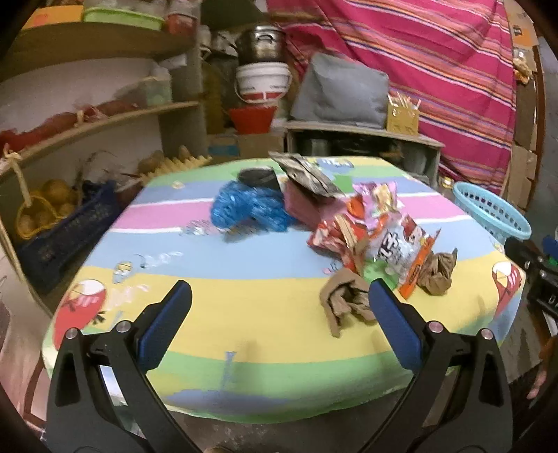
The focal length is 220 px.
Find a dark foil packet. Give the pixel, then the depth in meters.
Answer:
[307,173], 0.309 meters

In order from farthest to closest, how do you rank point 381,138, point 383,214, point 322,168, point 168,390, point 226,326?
point 381,138 > point 322,168 > point 383,214 > point 226,326 > point 168,390

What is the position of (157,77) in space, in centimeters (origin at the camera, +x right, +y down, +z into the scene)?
(-41.6, -49.3, 52.8)

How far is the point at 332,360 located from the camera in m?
0.142

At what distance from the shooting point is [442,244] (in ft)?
0.820

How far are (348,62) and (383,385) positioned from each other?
113.7 centimetres

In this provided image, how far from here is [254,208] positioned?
0.950ft

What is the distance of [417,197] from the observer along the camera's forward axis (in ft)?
1.254

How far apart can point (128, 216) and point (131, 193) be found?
24.4 cm

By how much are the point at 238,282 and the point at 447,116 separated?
57.83 inches

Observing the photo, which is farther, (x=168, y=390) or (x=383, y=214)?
(x=383, y=214)

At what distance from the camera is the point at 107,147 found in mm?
592

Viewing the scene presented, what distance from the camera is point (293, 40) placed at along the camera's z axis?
0.968 metres

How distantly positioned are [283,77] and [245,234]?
102.4 centimetres

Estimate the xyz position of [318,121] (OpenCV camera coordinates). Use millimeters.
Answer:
(206, -521, 1018)

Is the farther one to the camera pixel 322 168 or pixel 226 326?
pixel 322 168

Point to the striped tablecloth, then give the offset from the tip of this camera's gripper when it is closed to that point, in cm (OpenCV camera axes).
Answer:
(209, 303), offset (-6.9, 4.8, 6.7)

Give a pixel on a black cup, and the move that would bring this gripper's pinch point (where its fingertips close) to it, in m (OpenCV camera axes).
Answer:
(258, 177), offset (-0.029, -0.100, 0.180)

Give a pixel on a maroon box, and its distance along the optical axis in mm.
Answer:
(302, 209), 295 mm

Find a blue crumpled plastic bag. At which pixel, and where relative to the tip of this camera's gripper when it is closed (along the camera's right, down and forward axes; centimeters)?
(249,211), offset (-3.8, -4.9, 15.7)

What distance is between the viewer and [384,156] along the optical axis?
3.095 ft

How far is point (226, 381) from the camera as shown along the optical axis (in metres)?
0.129
